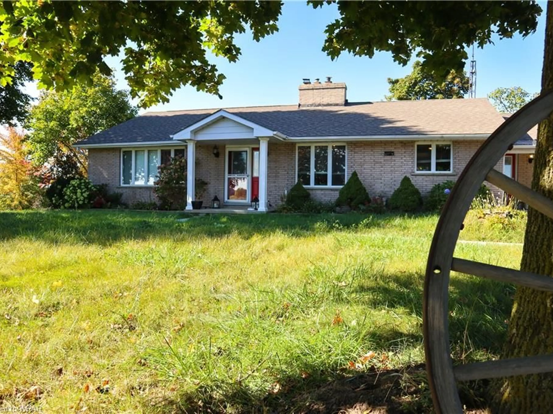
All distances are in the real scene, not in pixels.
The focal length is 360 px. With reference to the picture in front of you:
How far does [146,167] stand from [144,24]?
46.3 feet

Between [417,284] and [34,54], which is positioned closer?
[34,54]

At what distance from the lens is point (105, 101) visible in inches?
958

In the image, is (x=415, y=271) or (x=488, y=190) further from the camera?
(x=488, y=190)

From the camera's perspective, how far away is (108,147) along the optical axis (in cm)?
1660

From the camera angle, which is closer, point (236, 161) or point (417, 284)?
point (417, 284)

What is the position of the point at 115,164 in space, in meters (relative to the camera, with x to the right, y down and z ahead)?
(-7.33, -1.96, 16.87)

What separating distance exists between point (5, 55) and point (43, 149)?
24.2 m

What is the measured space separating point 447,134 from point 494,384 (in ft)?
40.0

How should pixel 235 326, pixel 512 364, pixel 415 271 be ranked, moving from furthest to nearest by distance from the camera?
pixel 415 271 → pixel 235 326 → pixel 512 364

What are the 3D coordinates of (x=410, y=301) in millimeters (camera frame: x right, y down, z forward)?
(1234, 872, 3319)

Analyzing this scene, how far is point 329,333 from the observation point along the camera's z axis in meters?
2.57

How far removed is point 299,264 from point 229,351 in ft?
7.86

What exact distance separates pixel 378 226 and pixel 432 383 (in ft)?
24.8

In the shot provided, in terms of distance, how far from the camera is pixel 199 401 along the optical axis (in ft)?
6.50

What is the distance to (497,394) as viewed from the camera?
163 centimetres

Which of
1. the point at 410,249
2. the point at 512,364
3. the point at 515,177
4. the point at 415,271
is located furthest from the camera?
the point at 515,177

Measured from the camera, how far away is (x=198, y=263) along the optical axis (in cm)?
484

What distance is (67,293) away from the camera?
3.75m

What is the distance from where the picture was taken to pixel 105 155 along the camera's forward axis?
17.0 m

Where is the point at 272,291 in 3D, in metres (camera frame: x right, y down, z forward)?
(-0.04, 0.82, 3.51)

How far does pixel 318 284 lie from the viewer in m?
3.74

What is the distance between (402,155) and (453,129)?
74.9 inches
